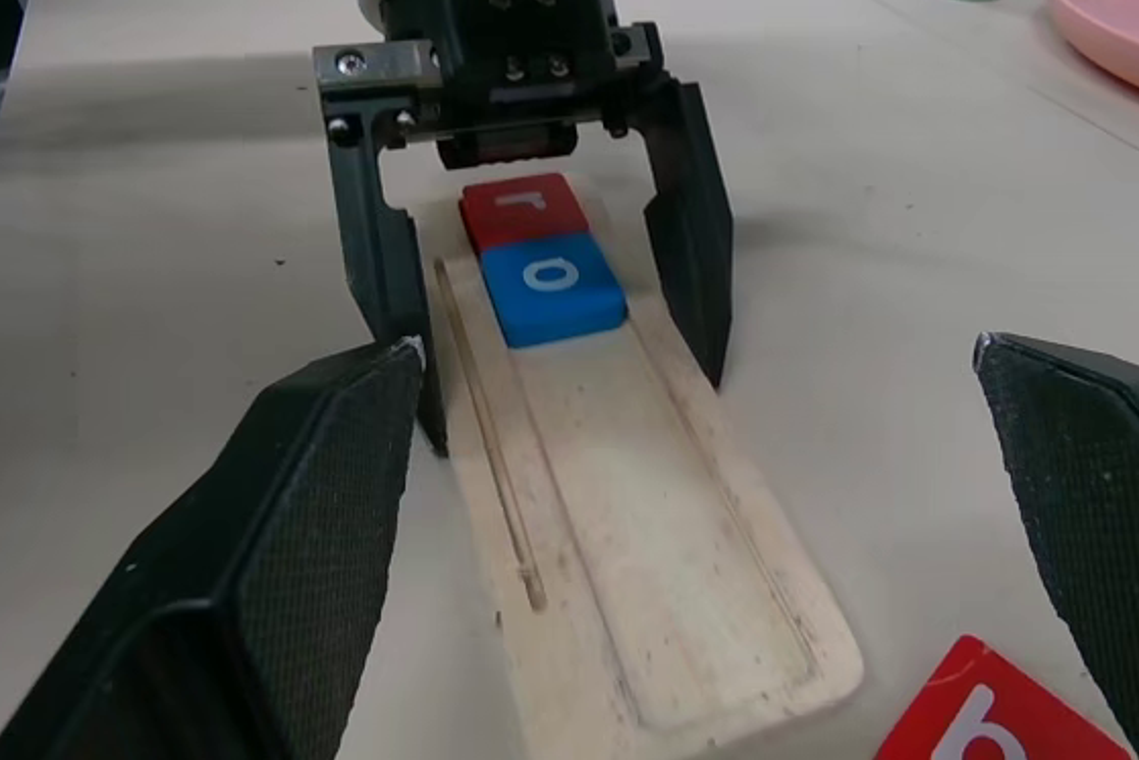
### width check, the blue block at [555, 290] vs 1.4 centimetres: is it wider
yes

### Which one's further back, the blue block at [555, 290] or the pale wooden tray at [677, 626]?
the blue block

